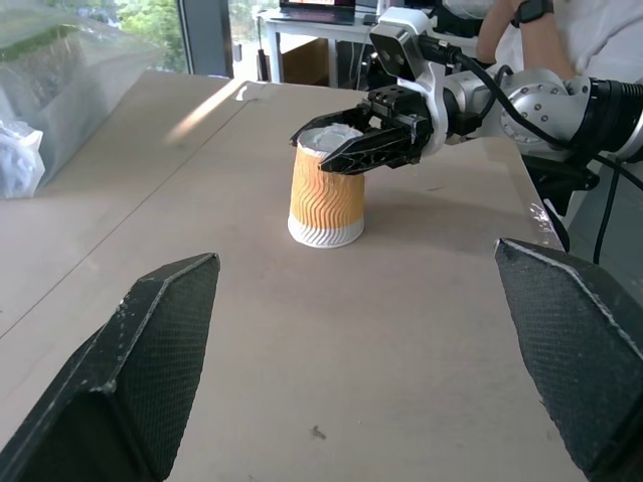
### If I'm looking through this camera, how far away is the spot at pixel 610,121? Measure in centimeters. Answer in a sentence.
The depth of the spot at pixel 610,121 is 31.9 centimeters.

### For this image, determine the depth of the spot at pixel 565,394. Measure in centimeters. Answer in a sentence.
Looking through the camera, the spot at pixel 565,394 is about 7.2 centimeters away.

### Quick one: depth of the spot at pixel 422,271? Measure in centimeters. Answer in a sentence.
Relative to the camera, the spot at pixel 422,271 sits at a depth of 31.9 centimeters.

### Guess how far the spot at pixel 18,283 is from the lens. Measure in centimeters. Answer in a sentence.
The spot at pixel 18,283 is at a depth of 29.4 centimeters.

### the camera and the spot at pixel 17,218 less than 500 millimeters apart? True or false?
true

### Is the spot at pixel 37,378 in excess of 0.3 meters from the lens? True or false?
false

